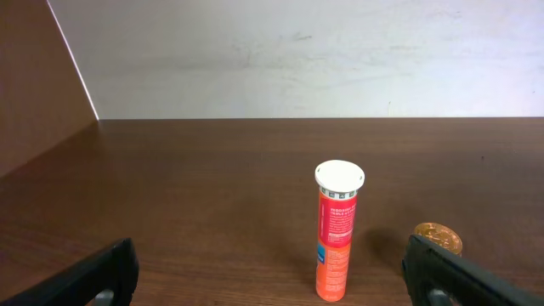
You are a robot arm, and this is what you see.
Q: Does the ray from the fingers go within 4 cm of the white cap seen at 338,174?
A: No
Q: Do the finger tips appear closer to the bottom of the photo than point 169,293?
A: No.
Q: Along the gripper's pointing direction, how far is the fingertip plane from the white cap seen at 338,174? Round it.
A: Estimated 9 cm.
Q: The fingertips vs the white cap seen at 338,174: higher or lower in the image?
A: In the image, the fingertips appear lower than the white cap seen at 338,174.
